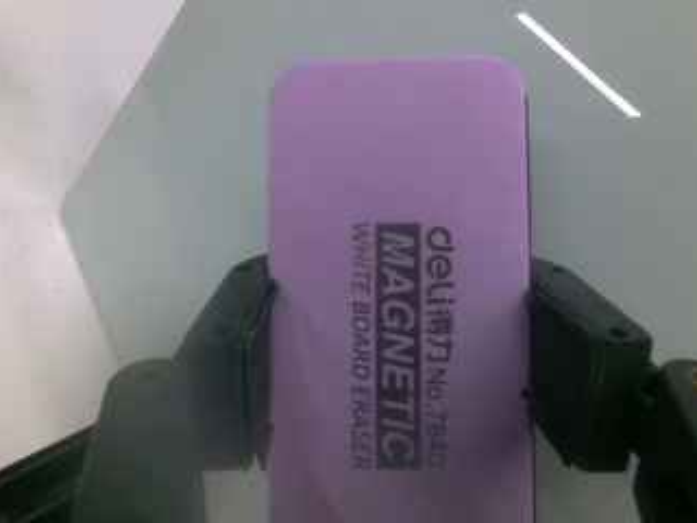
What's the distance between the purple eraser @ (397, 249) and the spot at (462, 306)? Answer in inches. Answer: 0.6 inches.
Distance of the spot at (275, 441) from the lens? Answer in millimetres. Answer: 88 millimetres.
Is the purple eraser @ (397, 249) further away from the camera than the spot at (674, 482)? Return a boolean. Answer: True
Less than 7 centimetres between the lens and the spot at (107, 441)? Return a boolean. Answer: True
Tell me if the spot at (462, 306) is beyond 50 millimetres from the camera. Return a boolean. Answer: True
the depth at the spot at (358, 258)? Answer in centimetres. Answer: 8.7 centimetres.
